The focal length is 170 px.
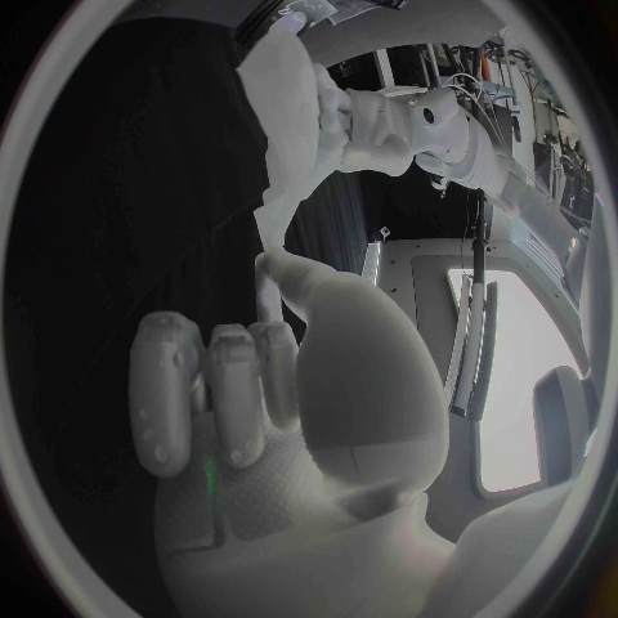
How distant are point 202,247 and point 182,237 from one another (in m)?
0.074

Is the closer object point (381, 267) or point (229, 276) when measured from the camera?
point (229, 276)

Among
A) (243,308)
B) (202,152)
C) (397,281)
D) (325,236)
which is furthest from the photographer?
(397,281)

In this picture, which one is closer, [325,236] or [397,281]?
[325,236]

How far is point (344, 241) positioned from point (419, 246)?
1.681 m

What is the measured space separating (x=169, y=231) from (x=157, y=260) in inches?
2.86

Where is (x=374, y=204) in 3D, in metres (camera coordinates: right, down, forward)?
(1.186, -1.428, 2.594)

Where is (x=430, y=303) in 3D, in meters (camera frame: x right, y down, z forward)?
(1.512, -0.055, 1.744)

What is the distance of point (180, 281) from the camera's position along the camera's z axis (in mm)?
417

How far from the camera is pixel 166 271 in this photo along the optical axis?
37.6 cm

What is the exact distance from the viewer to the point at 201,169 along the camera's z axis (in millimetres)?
418

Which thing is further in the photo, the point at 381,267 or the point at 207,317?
the point at 381,267

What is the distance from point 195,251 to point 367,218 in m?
2.998

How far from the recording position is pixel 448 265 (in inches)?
75.23

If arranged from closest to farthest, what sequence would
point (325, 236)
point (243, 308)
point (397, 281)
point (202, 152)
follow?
point (202, 152) < point (243, 308) < point (325, 236) < point (397, 281)

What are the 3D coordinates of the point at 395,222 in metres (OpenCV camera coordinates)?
(1.591, -1.208, 2.611)

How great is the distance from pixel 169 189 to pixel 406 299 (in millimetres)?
2313

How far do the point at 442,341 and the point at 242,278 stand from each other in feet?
6.077

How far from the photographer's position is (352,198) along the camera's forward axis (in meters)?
1.981

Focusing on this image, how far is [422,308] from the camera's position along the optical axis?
1.757 m

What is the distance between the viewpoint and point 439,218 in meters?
2.161

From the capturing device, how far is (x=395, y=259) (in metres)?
2.488

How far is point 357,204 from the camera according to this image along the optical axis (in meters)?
2.222
